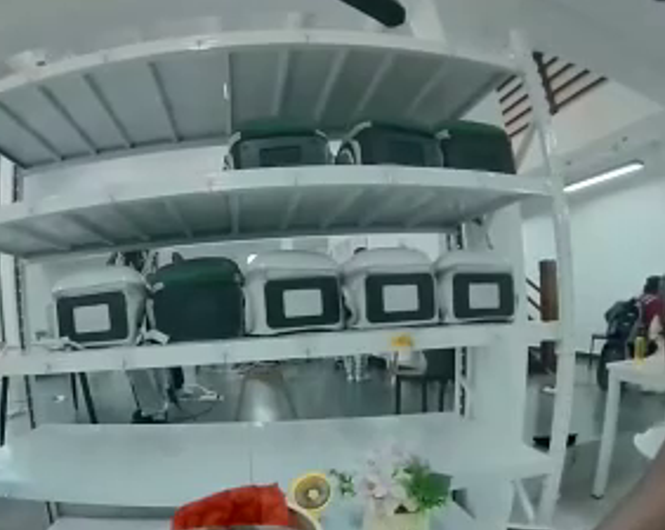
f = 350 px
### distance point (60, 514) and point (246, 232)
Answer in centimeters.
My estimate is 160.1 centimeters.

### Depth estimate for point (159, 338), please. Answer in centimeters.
It's about 87.6 centimeters away.

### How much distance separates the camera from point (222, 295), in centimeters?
That's 99.5 centimeters.

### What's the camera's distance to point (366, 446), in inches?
44.2 inches.

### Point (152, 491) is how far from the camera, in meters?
Its depth is about 0.700 meters.

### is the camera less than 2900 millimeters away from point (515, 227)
Yes

